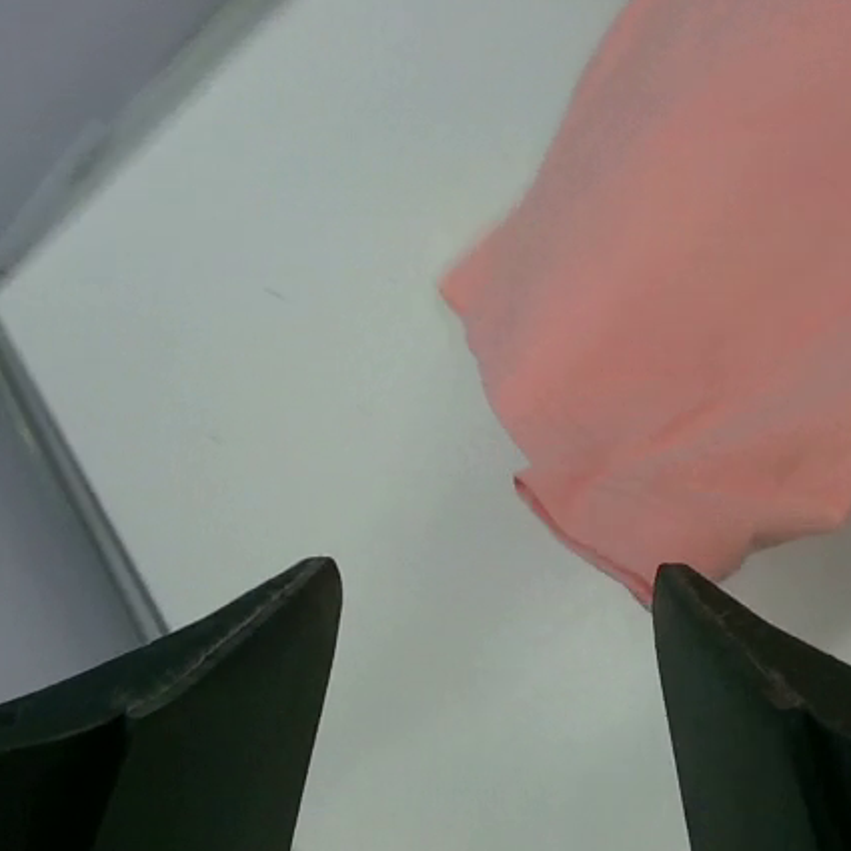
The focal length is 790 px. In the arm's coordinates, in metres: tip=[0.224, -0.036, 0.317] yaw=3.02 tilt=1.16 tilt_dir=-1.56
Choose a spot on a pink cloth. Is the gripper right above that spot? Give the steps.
Pink cloth: at (673, 275)
Going straight down, the gripper lands at: (672, 653)
Gap right in the picture ≈ 0.015 m
Gap up in the picture ≈ 0.194 m
Picture right, in the arm's axes = (cos(yaw), sin(yaw)) = (cos(3.02), sin(3.02)) = (-0.993, 0.121)
Picture up, in the arm's axes = (-sin(yaw), cos(yaw)) = (-0.121, -0.993)
Move = gap right * picture right + gap up * picture up = 0.015 * (-0.993, 0.121) + 0.194 * (-0.121, -0.993) = (-0.038, -0.191) m
Target = tip + move = (0.224, -0.036) + (-0.038, -0.191) = (0.186, -0.227) m
Length of the move = sqrt((-0.038)^2 + (-0.191)^2) = 0.195 m
Lined up (within 0.02 m)? 0.195 >= 0.02, so no
